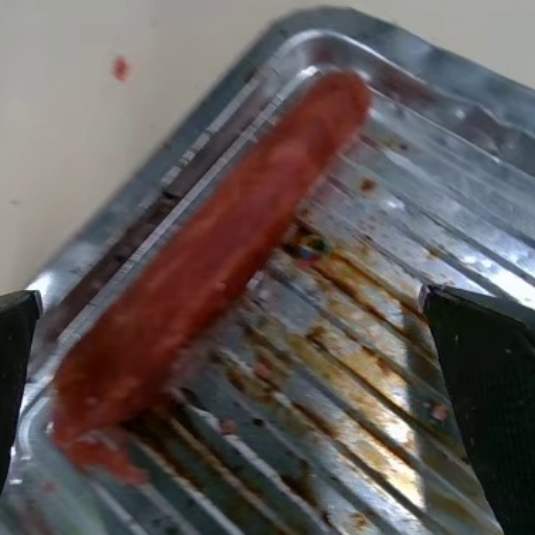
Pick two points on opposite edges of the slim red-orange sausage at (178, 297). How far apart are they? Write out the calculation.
Actual size ~ 10.3 cm
Endpoints: (76, 463), (312, 83)
Size in pixels = sqrt((312 - 76)**2 + (463 - 83)**2) = 447 px
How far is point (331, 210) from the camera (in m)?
0.129
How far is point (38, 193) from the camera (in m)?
0.151
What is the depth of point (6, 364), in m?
0.085
